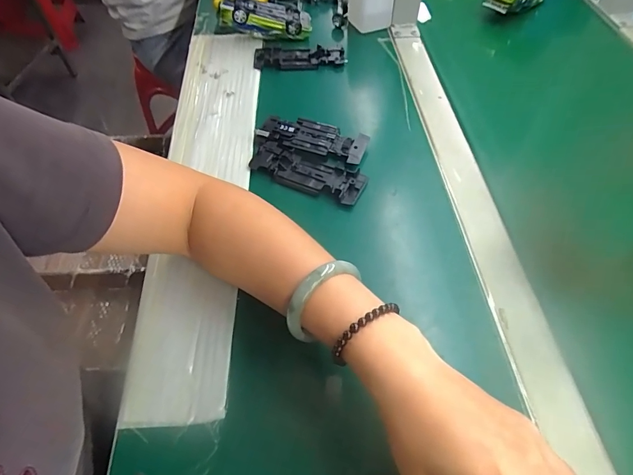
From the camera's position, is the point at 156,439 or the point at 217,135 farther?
the point at 217,135

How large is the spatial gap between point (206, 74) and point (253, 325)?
370mm

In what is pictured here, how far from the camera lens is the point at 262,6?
574 millimetres

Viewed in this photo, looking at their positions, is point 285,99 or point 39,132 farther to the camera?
point 285,99

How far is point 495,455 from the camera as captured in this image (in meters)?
0.20

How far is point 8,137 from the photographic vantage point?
0.23 meters

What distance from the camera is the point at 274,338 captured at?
1.094 feet

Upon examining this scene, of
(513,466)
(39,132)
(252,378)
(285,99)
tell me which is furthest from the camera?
(285,99)

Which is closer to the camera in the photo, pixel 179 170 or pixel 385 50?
pixel 179 170

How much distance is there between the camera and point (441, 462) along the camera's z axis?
200 mm

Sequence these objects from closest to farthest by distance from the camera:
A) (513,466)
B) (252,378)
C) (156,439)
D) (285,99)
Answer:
(513,466), (156,439), (252,378), (285,99)

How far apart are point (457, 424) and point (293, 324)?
11.8 centimetres

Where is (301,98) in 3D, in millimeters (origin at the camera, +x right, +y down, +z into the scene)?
(-21, -197, 563)

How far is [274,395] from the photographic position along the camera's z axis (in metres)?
0.32

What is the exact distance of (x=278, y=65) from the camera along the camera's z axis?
1.806ft

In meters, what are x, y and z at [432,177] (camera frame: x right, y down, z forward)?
(0.147, -0.075, 0.501)

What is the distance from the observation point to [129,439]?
285 mm

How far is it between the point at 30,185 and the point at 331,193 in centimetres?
25.3

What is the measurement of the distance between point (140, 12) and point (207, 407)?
3.163 ft

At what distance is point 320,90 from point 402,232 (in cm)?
23.0

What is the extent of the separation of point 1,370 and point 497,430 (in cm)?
24.8

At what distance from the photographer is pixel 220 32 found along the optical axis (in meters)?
0.60

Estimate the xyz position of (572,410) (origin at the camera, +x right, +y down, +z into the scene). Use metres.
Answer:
(0.206, 0.139, 0.320)
